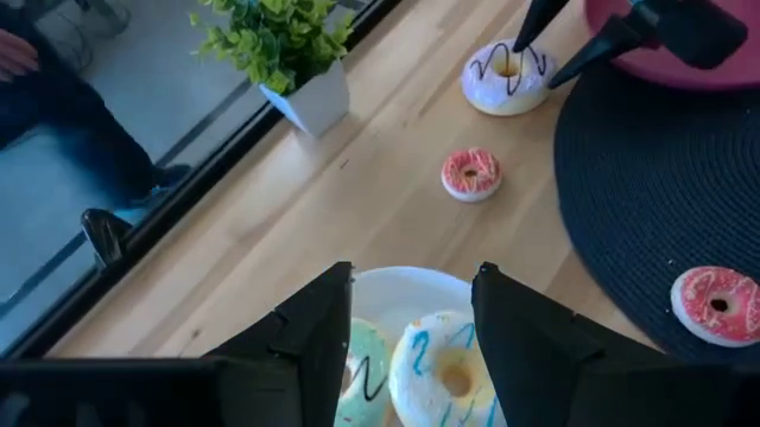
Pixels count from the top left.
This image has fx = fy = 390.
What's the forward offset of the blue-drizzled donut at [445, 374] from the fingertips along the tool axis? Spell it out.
Nine centimetres.

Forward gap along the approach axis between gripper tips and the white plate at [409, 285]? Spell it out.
Sixteen centimetres.

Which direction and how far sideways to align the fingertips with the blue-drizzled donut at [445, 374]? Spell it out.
Right by three centimetres.

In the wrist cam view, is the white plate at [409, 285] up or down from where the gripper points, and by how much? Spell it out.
Down by nine centimetres.

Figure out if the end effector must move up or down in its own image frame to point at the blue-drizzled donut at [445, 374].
Down.

